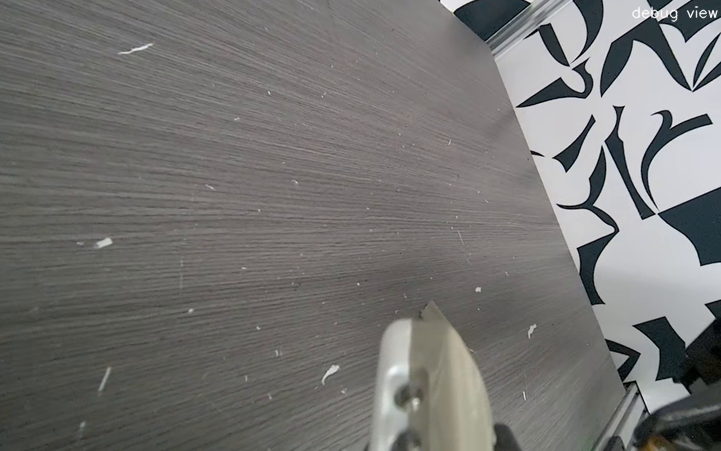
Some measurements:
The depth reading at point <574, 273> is 65.2 cm.
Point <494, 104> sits 69.2 cm from the camera.
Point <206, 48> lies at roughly 29.5 cm from the camera.
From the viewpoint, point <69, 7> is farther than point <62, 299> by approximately 5.4 cm.
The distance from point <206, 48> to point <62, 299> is 17.7 cm.
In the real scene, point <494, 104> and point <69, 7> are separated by 61.1 cm, point to point.
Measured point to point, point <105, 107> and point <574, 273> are 68.1 cm apart.
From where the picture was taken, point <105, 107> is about 23.5 cm away.
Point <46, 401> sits 17.6 cm from the camera.
